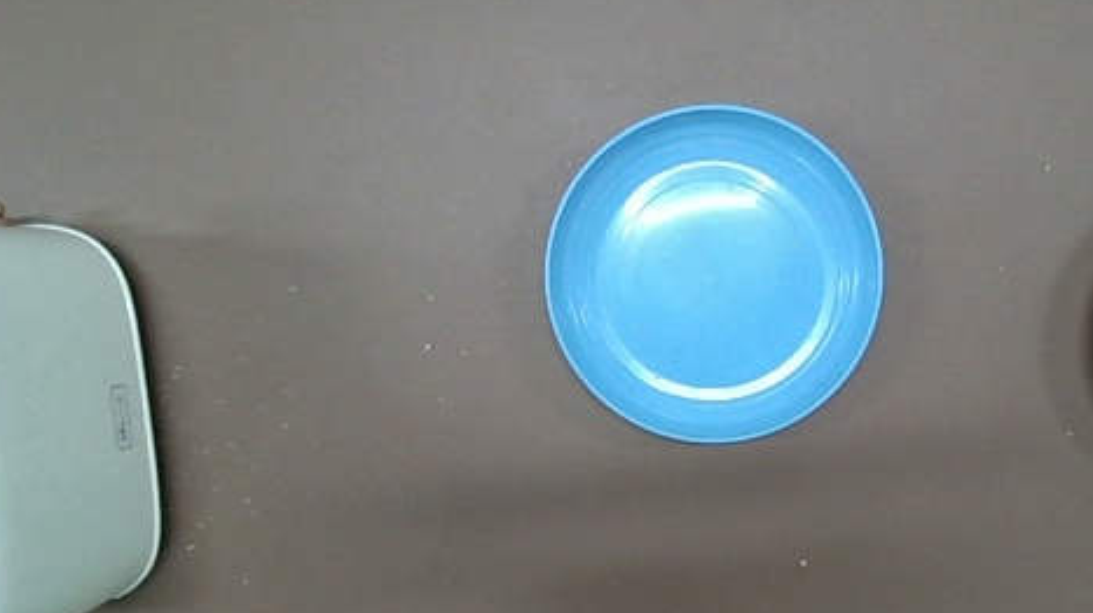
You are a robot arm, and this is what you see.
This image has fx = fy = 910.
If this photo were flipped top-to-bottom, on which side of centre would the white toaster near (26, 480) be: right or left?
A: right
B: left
B
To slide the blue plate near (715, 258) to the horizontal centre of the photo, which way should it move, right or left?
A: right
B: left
B
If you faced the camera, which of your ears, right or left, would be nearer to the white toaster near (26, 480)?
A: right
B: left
A
